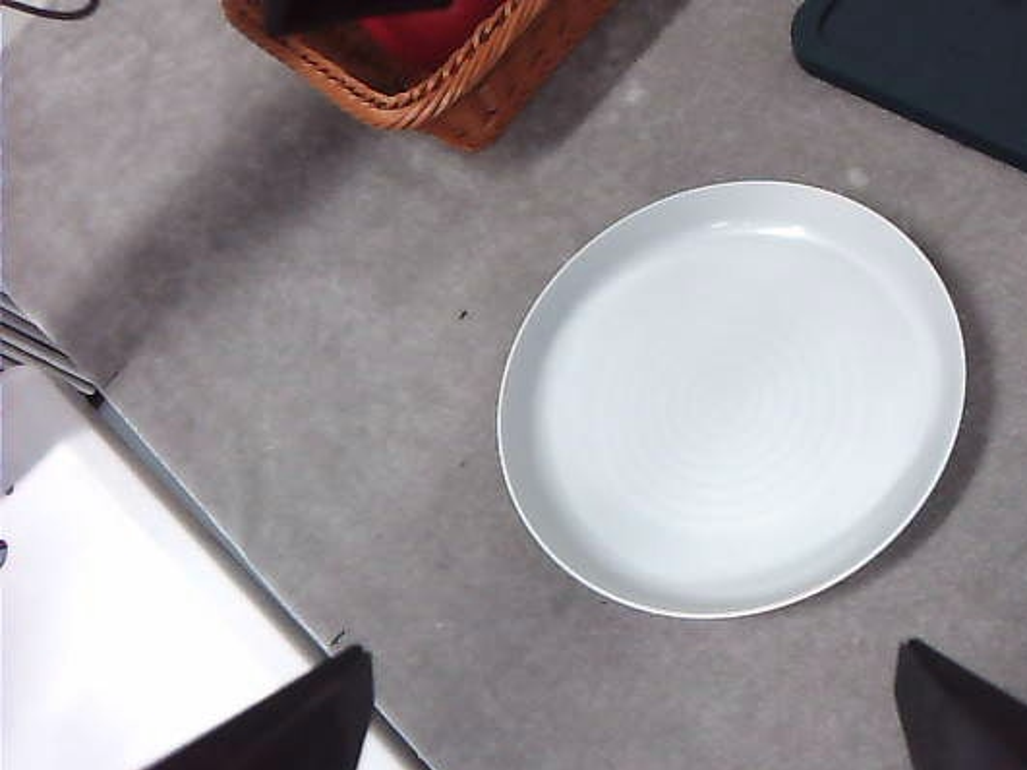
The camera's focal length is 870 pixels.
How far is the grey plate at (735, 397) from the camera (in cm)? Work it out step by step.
Physical size: about 18.5 cm
Edge pixels: (498, 400), (964, 400)
Apparent size = 964 - 498 = 466 px
Depth = focal length * physical size / apparent size = 870 * 18.5 / 466 = 34.5 cm
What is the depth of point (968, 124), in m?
0.356
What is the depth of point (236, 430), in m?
0.439
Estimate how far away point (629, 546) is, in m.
0.345
